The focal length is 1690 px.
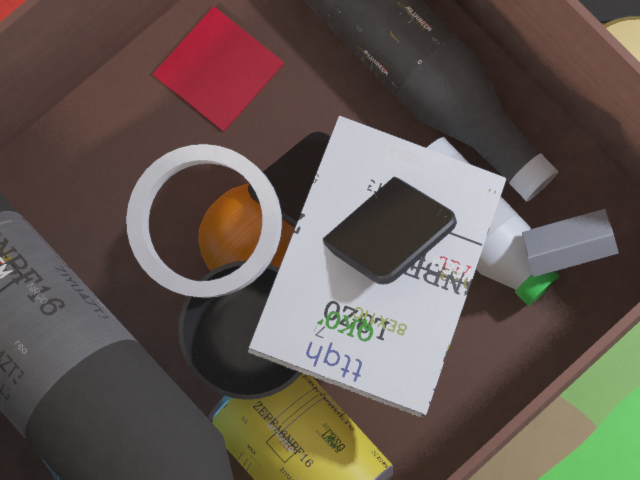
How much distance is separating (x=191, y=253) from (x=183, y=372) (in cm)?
8.5

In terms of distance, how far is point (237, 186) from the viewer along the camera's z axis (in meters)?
1.204

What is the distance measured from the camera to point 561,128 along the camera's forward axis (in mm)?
1210

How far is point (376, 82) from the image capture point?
4.002 ft

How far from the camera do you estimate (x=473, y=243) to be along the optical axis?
1090mm

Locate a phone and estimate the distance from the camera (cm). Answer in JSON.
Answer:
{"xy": [371, 227], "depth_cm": 107.4}

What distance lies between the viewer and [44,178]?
1207 millimetres

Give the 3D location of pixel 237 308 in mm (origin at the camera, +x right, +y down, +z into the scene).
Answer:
(-54, 45, 1103)

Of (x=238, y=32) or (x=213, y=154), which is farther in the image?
(x=238, y=32)

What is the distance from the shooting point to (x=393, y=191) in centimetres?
109.0

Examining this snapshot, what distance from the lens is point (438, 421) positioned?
3.818ft

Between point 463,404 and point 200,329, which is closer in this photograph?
point 200,329

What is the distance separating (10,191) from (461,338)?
0.336m

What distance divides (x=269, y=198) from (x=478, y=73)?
0.661 feet

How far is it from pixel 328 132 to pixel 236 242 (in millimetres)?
134

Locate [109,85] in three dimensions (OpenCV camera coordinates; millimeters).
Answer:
(-152, -112, 1222)

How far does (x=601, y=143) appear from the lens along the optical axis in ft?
3.917

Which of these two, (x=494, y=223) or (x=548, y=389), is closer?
(x=548, y=389)
